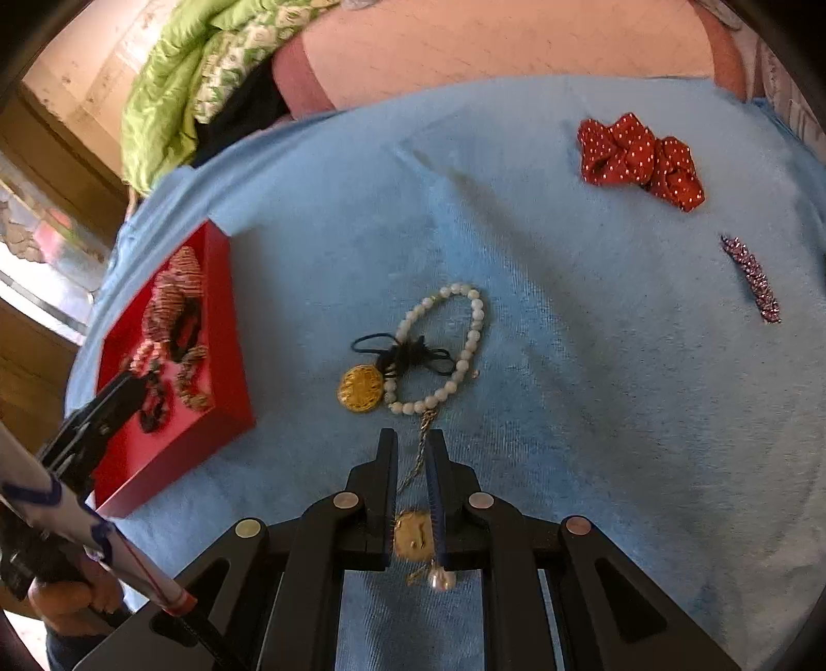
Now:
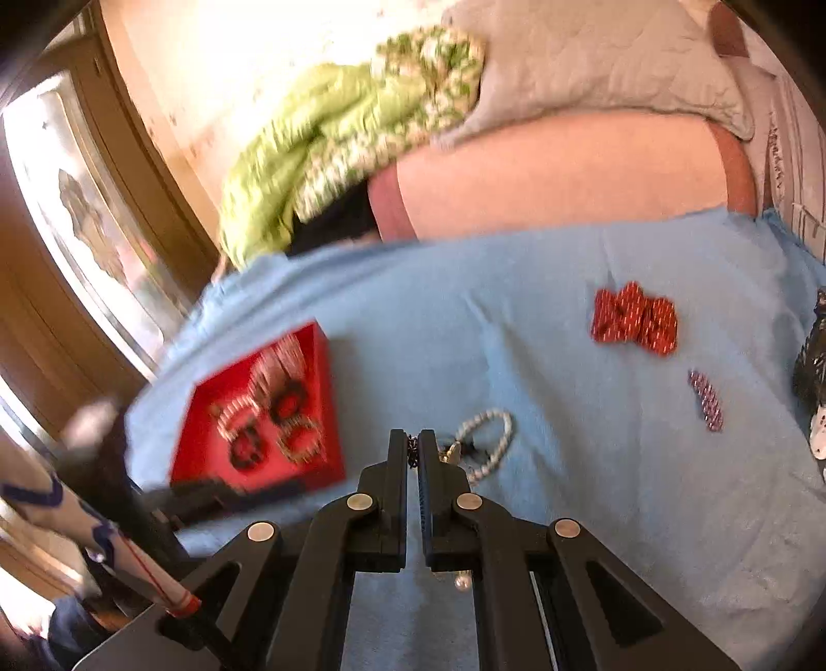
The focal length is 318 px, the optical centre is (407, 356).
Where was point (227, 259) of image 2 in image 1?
[135, 192]
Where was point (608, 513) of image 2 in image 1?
[652, 445]
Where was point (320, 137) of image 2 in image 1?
[215, 33]
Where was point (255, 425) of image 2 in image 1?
[157, 368]
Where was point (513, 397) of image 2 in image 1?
[481, 265]
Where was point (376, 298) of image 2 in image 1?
[285, 177]
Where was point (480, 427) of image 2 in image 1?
[433, 314]
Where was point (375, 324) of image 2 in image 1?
[283, 206]
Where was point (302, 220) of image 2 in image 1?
[203, 121]
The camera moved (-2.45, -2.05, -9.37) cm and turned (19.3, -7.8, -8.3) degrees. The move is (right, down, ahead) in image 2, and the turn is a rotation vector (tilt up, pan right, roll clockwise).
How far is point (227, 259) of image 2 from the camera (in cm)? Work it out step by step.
Match in image 1: (135, 192)
Lens distortion: too large to triangulate
Depth ≈ 83.2 cm
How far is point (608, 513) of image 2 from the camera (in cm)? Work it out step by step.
Match in image 1: (652, 445)
Lens distortion: too large to triangulate
Depth ≈ 16.3 cm
